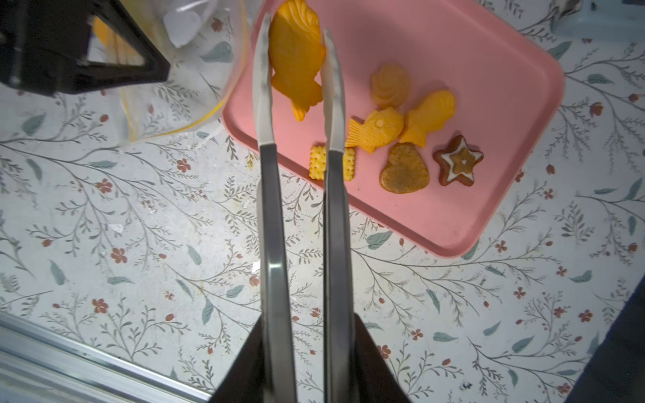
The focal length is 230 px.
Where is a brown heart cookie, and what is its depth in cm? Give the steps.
Pixel: (404, 177)
Edge pixels: (384, 168), (427, 168)
Apparent size = 427 - 384 = 43 px
True size: about 4.5 cm
Depth = focal length * true size / apparent size = 230 * 4.5 / 43 = 24.1 cm
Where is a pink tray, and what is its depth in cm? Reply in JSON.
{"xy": [458, 48], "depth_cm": 23.3}
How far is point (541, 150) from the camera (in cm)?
25.2
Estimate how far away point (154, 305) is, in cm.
26.4
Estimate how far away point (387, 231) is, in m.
0.260
